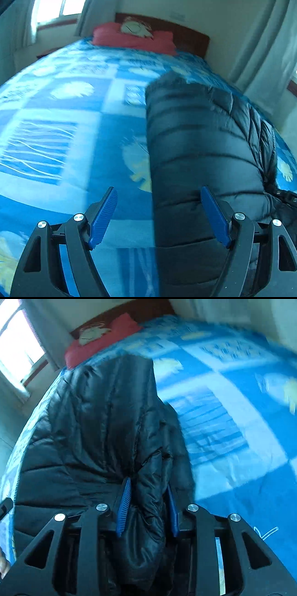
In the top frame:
From where the picture was taken, the red pillow at [132, 40] is about 98 centimetres away.
The black puffer jacket at [204, 146] is at a depth of 16 centimetres.
The bed at [43, 137] is at a depth of 22 centimetres.
The camera sees the surface at [138, 205] at a depth of 19 centimetres.
The surface at [162, 189] has a depth from the camera of 15 centimetres.
The surface at [116, 109] appears at a camera distance of 32 centimetres.
The distance between the lens and the surface at [181, 204] is 12 centimetres.
